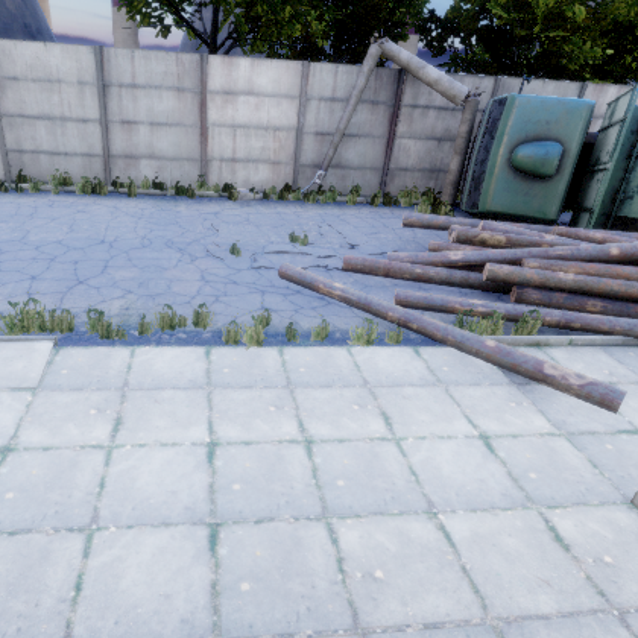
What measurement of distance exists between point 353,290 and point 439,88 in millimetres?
9084

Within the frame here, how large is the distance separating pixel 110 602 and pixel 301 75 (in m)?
14.5

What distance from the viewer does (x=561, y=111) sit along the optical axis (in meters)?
12.2

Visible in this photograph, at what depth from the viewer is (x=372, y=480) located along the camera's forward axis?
4768 mm

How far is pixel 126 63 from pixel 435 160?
385 inches

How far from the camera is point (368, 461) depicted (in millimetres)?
5010

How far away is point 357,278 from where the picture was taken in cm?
963

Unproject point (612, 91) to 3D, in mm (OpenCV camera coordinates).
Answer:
(9084, -7113, 16802)

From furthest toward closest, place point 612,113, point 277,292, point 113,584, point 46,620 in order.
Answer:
point 612,113 > point 277,292 > point 113,584 > point 46,620

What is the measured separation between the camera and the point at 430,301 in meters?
8.35

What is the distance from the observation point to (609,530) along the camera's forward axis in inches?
183

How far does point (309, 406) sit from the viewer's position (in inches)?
225

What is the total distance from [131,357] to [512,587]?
4805 mm

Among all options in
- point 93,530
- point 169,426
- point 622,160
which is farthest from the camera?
point 622,160

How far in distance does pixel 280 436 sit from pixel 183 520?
4.74 ft

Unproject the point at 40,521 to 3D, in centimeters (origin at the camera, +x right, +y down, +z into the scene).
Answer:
(-233, 169, 375)

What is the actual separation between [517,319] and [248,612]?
254 inches

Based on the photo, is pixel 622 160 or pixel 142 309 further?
pixel 622 160

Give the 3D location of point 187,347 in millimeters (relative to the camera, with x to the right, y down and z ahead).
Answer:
(-1847, 394, 6555)

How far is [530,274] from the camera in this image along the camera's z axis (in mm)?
9022

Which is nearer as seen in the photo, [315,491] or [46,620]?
[46,620]

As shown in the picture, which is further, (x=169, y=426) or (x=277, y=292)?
(x=277, y=292)

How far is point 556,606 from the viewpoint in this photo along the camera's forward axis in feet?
12.7
